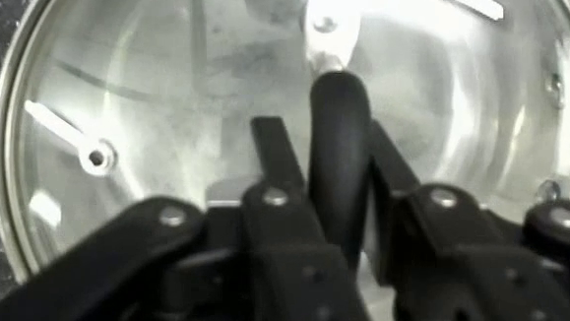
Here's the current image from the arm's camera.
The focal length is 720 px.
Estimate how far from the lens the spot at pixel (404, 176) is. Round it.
The depth is 14 centimetres.
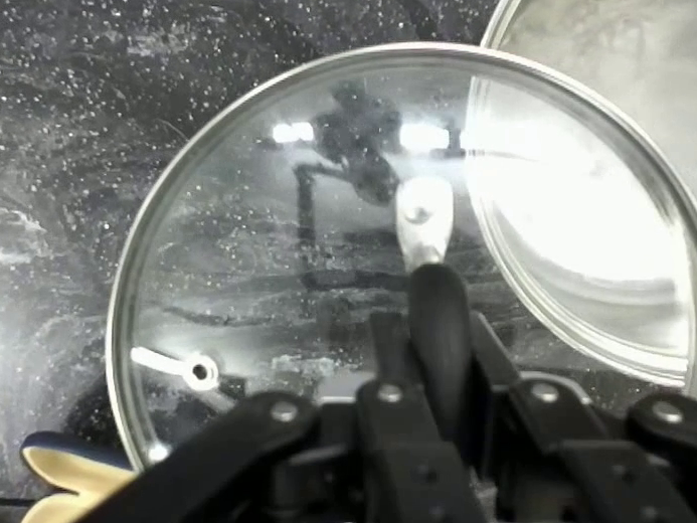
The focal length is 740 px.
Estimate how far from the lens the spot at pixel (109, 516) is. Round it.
The depth is 9 centimetres.
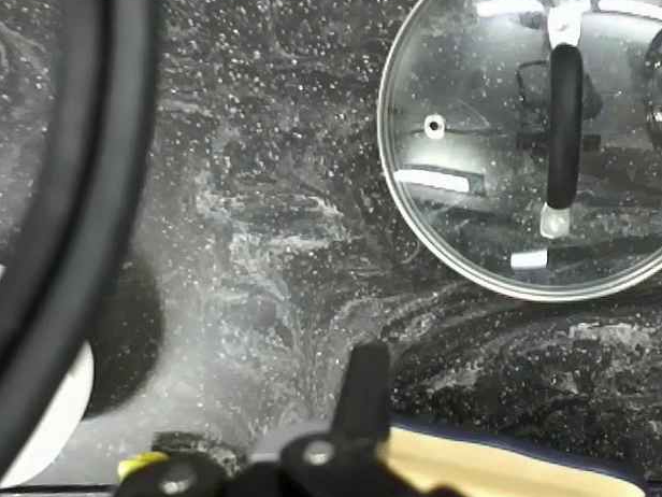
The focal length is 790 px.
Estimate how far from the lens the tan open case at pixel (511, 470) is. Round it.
The depth is 36 centimetres.
